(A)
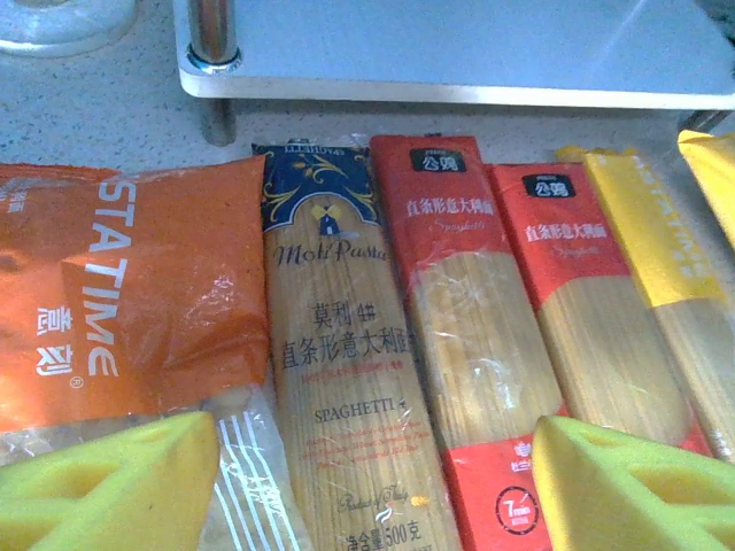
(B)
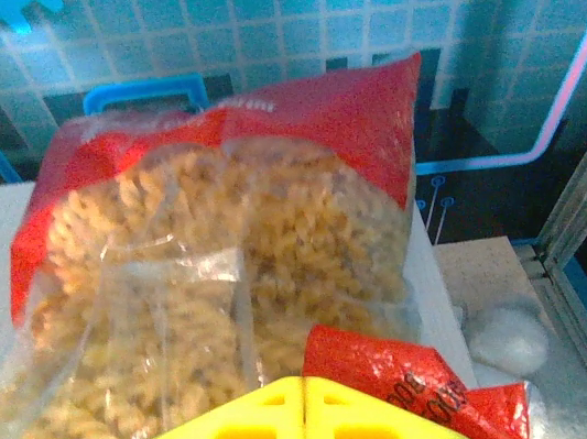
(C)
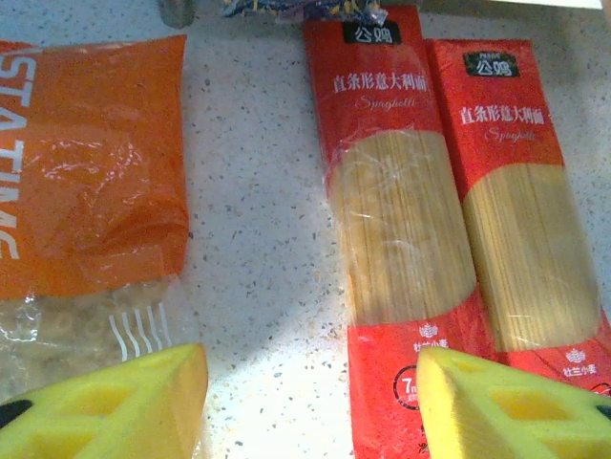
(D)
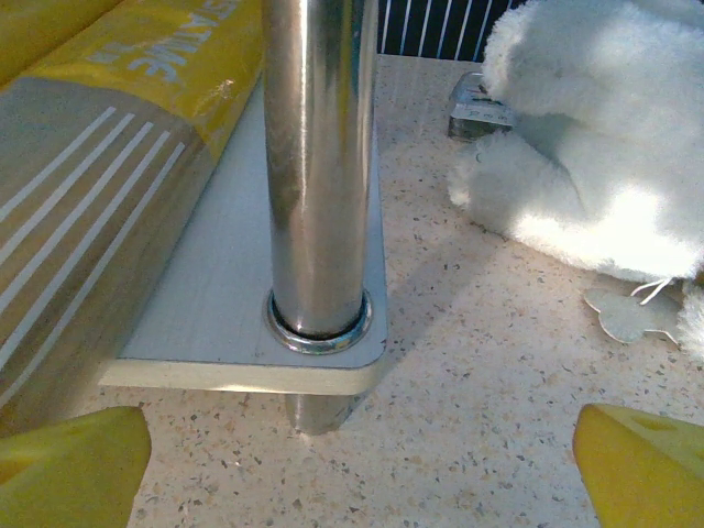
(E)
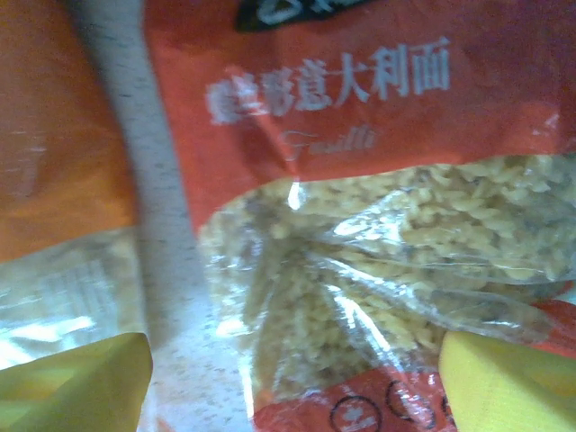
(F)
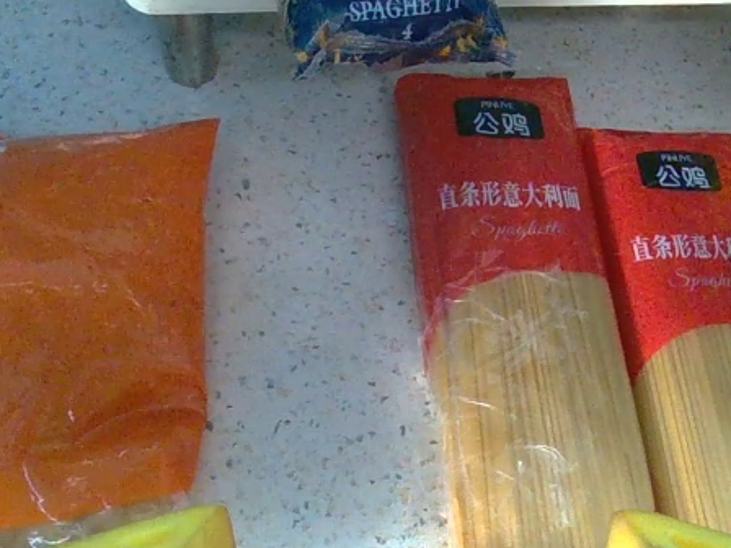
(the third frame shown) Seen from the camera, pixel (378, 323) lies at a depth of 19.4 cm.
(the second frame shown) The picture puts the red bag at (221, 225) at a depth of 13.0 cm.
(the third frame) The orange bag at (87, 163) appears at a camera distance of 17.5 cm.
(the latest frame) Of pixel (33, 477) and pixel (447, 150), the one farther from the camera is pixel (447, 150).
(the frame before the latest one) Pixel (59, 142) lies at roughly 15.5 cm from the camera.
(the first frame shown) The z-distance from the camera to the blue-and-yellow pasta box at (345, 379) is 22.5 cm.
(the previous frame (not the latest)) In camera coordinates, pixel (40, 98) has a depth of 14.9 cm.
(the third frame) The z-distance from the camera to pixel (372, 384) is 18.7 cm.
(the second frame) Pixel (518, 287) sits 55.6 cm from the camera.
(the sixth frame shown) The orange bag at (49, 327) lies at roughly 20.1 cm from the camera.
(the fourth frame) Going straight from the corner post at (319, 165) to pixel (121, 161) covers 6.7 cm.
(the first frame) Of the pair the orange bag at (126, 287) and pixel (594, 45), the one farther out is pixel (594, 45).
